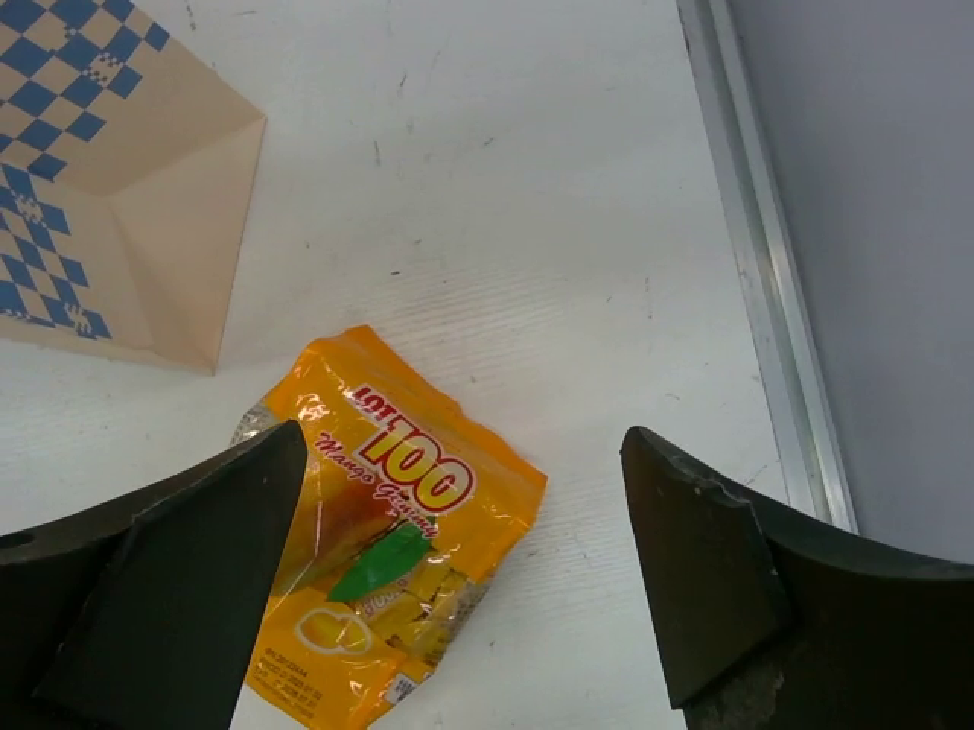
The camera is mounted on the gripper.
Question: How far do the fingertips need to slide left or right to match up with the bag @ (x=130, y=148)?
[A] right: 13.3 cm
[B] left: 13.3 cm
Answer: B

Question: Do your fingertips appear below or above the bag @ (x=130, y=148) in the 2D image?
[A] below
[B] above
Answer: A

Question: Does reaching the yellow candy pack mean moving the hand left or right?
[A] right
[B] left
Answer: B

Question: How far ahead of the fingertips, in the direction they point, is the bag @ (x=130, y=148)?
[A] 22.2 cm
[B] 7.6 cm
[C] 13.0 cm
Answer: C

